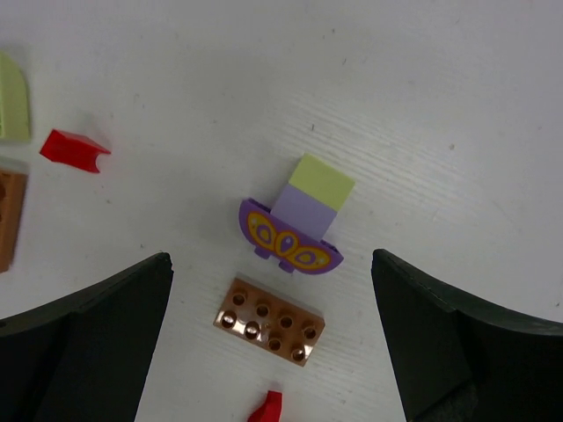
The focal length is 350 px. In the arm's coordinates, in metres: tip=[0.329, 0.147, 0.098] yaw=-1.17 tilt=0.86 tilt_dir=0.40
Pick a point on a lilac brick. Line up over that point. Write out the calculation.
Lilac brick: at (296, 208)
Where the gripper would land: (274, 248)
Gap right in the picture ≈ 0.011 m
Gap up in the picture ≈ 0.021 m
Picture right, in the arm's axes = (cos(yaw), sin(yaw)) = (cos(-1.17), sin(-1.17)) = (0.390, -0.921)
Picture up, in the arm's axes = (-sin(yaw), cos(yaw)) = (0.921, 0.390)
Move = gap right × picture right + gap up × picture up = 0.011 × (0.390, -0.921) + 0.021 × (0.921, 0.390) = (0.024, -0.002) m
Target = tip + move = (0.329, 0.147) + (0.024, -0.002) = (0.353, 0.145) m
Distance to move = √(0.024² + (-0.002)²) = 0.024 m
Lined up to begin with (within 0.02 m)? 0.024 ≥ 0.02, so no
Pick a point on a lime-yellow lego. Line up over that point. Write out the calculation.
Lime-yellow lego: at (14, 114)
Where the gripper would land: (274, 248)
Gap right in the picture ≈ -0.151 m
Gap up in the picture ≈ 0.079 m
Picture right, in the arm's axes = (cos(yaw), sin(yaw)) = (cos(-1.17), sin(-1.17)) = (0.390, -0.921)
Picture up, in the arm's axes = (-sin(yaw), cos(yaw)) = (0.921, 0.390)
Move = gap right × picture right + gap up × picture up = -0.151 × (0.390, -0.921) + 0.079 × (0.921, 0.390) = (0.014, 0.170) m
Target = tip + move = (0.329, 0.147) + (0.014, 0.170) = (0.343, 0.317) m
Distance to move = √(0.014² + 0.170²) = 0.171 m
Lined up to begin with (within 0.02 m)? 0.171 ≥ 0.02, so no
